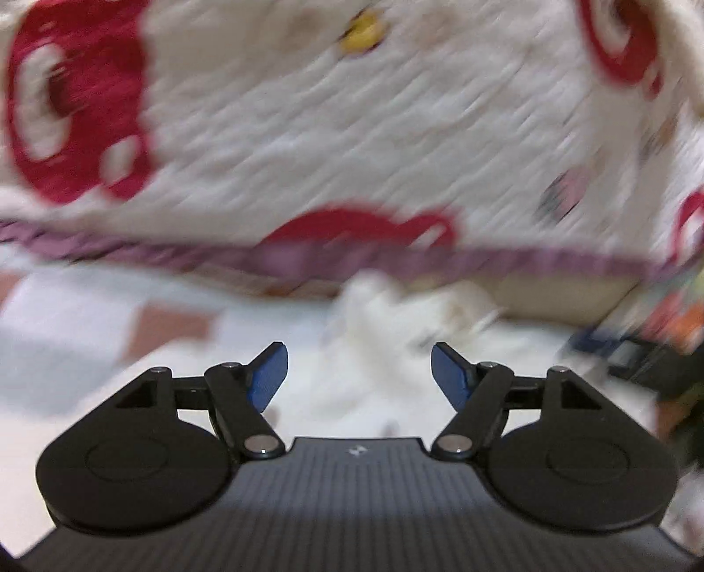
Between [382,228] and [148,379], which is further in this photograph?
[382,228]

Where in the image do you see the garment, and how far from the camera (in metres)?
(379, 317), 0.286 metres

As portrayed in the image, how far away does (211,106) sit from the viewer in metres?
0.217

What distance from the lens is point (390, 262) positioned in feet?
1.076

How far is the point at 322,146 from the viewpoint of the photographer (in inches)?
10.02

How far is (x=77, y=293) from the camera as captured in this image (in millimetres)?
202

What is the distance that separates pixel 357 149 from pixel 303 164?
1.83 inches

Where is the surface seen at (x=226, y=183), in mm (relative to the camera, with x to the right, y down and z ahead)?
(-108, -73, 254)

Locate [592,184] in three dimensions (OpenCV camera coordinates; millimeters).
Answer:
(292, -108, 320)

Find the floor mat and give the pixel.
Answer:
[66,348]

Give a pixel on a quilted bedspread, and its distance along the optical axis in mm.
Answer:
(352, 132), 252 mm

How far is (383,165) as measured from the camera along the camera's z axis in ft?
0.895

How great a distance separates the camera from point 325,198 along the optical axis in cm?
28.0

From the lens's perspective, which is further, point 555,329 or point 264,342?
point 555,329

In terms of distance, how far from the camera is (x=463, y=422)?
0.224ft

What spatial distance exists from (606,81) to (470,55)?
198 millimetres

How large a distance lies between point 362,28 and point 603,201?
359 mm

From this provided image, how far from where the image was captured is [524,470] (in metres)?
0.049

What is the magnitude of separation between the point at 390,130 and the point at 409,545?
0.895 feet

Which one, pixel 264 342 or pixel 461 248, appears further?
pixel 461 248
